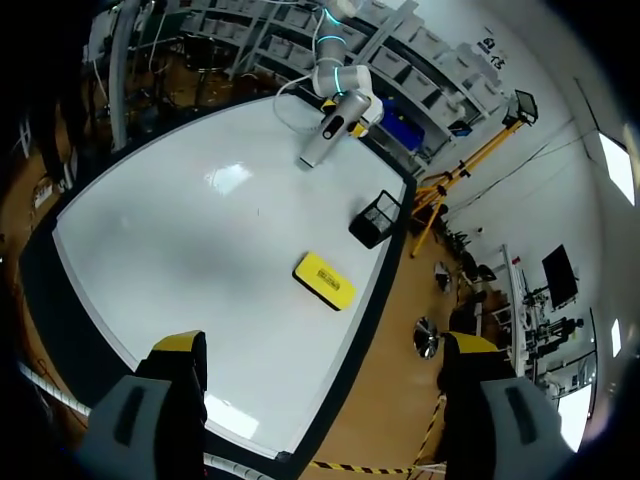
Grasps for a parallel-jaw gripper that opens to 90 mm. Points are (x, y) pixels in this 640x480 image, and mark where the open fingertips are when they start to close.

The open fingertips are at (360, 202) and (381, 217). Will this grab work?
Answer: Yes

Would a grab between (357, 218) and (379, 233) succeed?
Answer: No

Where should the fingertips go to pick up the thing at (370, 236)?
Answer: [[366, 204], [394, 233]]

